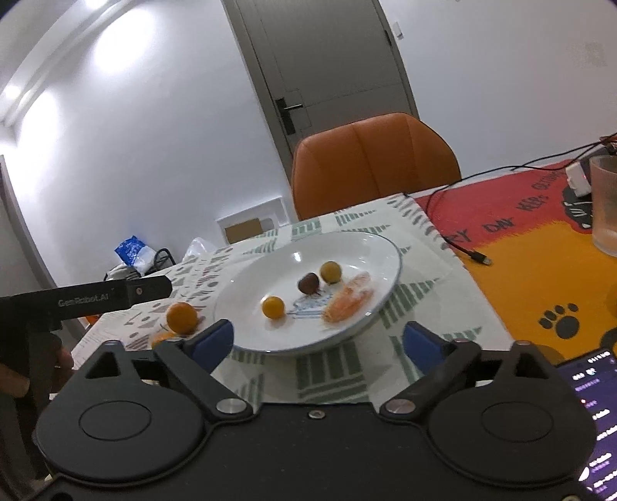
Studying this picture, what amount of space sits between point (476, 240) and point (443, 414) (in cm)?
33.2

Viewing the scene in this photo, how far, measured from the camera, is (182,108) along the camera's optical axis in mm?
1489

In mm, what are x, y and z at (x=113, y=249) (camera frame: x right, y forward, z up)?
(-1624, 1876, 43)

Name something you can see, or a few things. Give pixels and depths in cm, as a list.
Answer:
- plate [370,247]: 32.3 cm

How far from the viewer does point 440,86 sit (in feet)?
3.639

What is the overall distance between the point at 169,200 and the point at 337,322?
72.61 inches

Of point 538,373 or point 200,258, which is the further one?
point 200,258

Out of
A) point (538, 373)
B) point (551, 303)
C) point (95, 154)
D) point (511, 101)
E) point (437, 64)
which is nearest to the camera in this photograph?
point (538, 373)

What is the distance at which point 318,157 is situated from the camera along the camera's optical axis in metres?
0.755

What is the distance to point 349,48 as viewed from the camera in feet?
4.463

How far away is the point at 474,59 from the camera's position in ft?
2.443

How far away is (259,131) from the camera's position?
1.578 meters

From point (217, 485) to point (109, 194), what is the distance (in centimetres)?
230.6

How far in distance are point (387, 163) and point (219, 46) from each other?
139.0 cm

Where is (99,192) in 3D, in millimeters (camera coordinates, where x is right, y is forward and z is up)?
(-1647, 1681, 472)

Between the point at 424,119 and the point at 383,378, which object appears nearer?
the point at 383,378

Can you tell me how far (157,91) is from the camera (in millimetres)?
1419

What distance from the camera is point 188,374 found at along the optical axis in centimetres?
6.7
